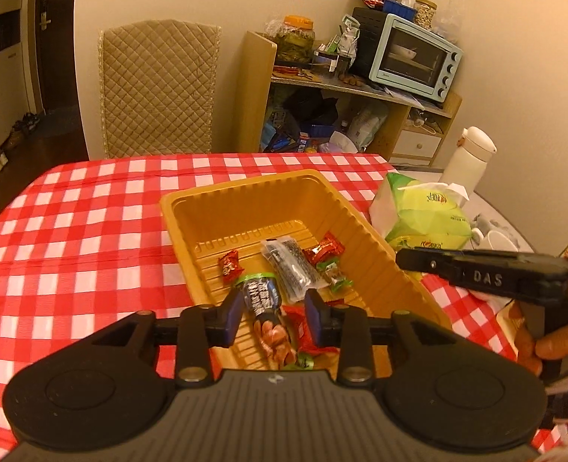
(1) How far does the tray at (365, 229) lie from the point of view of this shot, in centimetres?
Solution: ~31.7 cm.
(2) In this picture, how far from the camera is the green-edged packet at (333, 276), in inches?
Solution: ~12.6 in.
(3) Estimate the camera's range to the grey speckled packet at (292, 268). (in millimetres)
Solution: ~306 mm.
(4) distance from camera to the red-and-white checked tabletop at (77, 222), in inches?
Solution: ~12.2 in.
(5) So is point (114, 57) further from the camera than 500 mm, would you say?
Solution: Yes.
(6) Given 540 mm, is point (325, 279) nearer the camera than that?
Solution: Yes.
